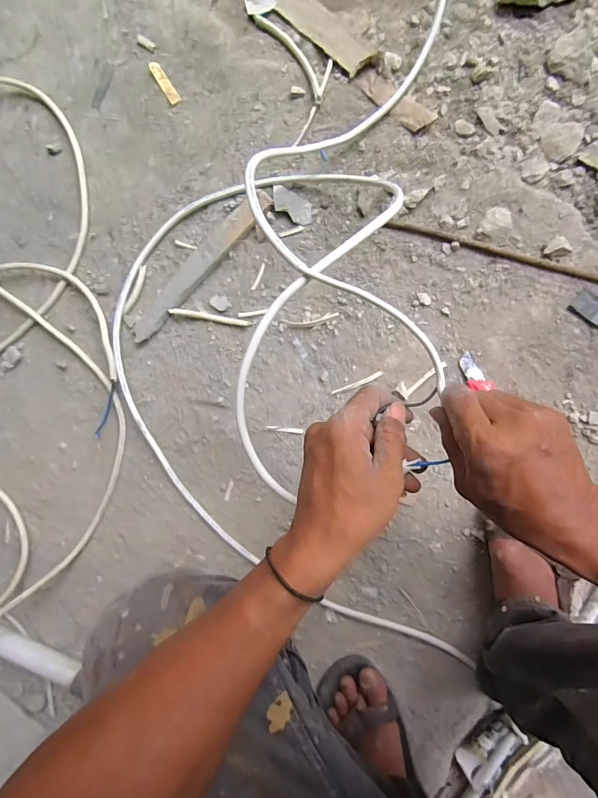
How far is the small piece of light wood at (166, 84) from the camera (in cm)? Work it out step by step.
Endpoints: (151, 61), (177, 104)
Physical size ≈ 6.7 cm
Size in the image = √((177 − 151)² + (104 − 61)²) = 50 px
Focal length ≈ 410 px
Depth = focal length × physical size / size in the image = 410 × 6.7 / 50 = 54.9 cm
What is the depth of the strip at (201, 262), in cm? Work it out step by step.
Endpoints: (250, 209), (134, 336)
Physical size ≈ 23.6 cm
Size in the image = √((250 − 134)² + (336 − 209)²) = 172 px
Depth = focal length × physical size / size in the image = 410 × 23.6 / 172 = 56.3 cm
